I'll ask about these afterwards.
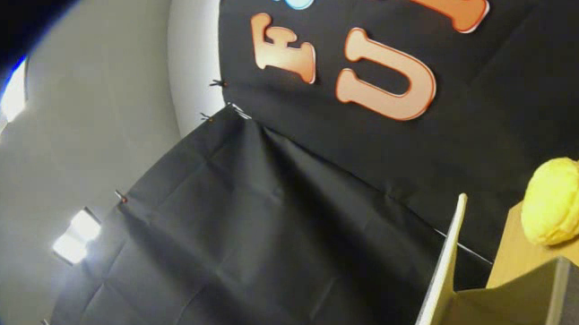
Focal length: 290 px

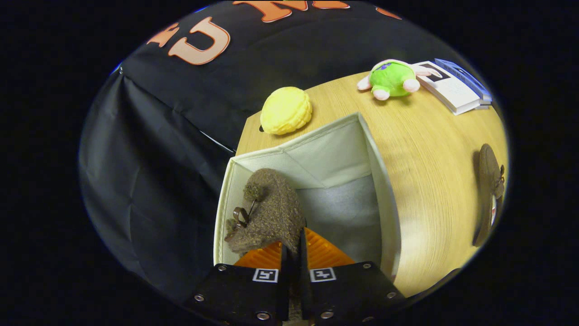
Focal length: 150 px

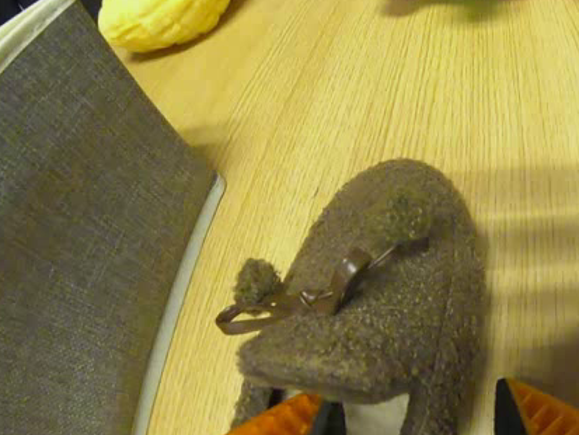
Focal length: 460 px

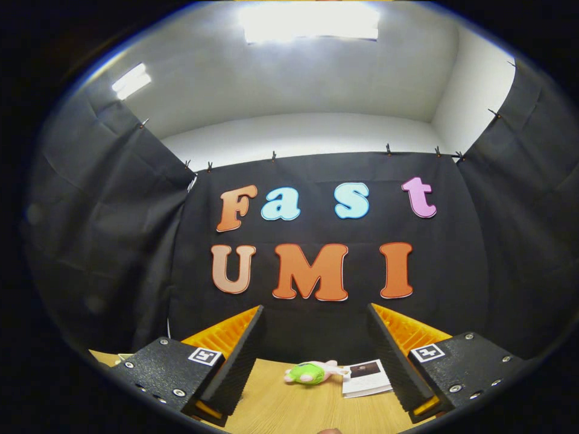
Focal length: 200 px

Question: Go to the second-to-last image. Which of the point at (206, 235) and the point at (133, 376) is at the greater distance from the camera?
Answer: The point at (206, 235) is further.

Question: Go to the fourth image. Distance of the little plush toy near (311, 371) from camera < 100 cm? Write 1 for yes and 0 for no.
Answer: 1

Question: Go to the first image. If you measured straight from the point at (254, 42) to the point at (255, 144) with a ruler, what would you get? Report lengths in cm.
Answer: approx 51.4 cm

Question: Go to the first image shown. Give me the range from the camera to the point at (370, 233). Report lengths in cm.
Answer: 96.2 cm, roughly.

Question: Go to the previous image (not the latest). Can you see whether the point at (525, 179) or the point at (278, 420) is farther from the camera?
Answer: The point at (525, 179) lies farther out.

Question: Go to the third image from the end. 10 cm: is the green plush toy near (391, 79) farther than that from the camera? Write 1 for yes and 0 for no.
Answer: 1

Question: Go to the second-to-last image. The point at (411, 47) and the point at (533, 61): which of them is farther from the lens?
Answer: Looks like the point at (411, 47).

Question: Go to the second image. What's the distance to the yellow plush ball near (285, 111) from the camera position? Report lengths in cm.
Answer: Around 34.5 cm.

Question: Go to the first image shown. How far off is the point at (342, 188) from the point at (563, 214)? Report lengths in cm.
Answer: That's roughly 82.3 cm.

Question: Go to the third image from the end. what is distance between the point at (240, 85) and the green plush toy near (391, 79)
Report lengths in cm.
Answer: Best guess: 60.3 cm.

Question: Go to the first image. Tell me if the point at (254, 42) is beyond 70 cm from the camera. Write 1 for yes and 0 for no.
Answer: 1

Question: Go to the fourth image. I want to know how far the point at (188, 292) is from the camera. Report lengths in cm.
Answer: Estimated at 101.3 cm.

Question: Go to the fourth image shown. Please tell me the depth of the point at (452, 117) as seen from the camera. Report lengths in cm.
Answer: Estimated at 147.4 cm.

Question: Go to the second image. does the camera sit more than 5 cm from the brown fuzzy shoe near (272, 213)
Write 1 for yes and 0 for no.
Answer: 1

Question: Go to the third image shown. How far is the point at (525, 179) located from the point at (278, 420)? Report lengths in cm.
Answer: Approximately 17.9 cm.

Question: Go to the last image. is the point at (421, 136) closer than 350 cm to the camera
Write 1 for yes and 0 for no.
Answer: 1

